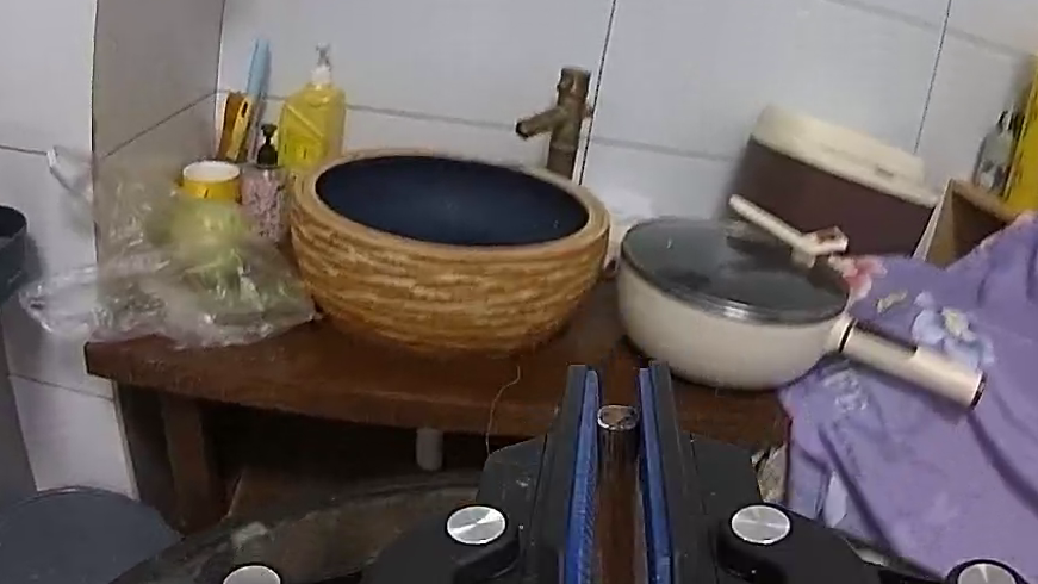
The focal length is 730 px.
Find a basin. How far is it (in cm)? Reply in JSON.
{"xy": [428, 250], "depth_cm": 70.0}
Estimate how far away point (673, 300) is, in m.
0.78
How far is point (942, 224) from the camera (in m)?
1.33
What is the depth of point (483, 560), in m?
0.07
